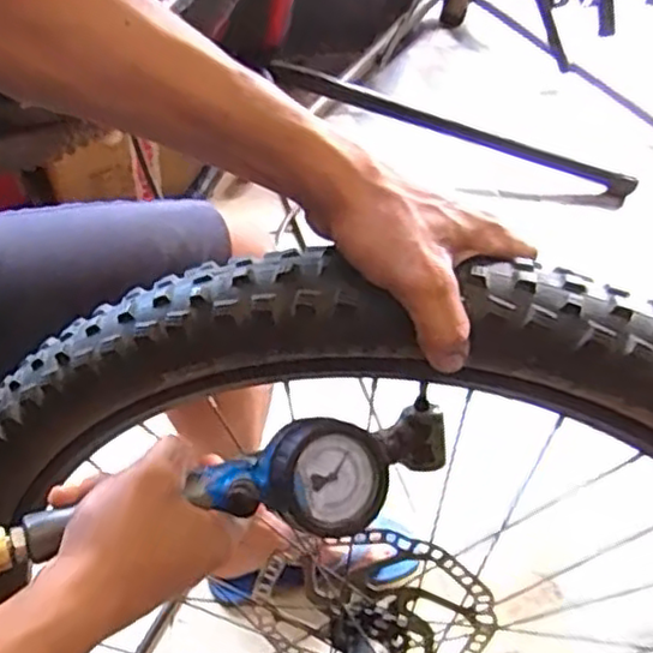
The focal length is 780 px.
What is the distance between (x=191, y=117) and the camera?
0.387 m

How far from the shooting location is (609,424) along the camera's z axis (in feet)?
1.506

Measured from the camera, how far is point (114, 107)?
1.255 ft

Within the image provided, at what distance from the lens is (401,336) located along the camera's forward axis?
1.367ft

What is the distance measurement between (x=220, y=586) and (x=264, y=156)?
0.670 metres

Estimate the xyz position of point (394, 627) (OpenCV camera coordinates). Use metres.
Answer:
(0.050, 0.242, 0.635)

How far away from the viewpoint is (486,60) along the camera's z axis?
1.792 m

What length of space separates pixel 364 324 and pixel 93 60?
191 mm

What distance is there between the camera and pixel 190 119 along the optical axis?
0.388m

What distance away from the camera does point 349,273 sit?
0.420m

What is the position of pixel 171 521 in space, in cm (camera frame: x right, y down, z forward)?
(-8.0, 9.8, 37.8)

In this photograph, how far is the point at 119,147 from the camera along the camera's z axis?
3.907 ft

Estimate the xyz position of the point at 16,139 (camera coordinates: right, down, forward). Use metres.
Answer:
(-0.472, -0.282, 1.118)

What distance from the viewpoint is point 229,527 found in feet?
1.365

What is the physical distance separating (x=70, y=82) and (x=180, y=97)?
5.5 centimetres
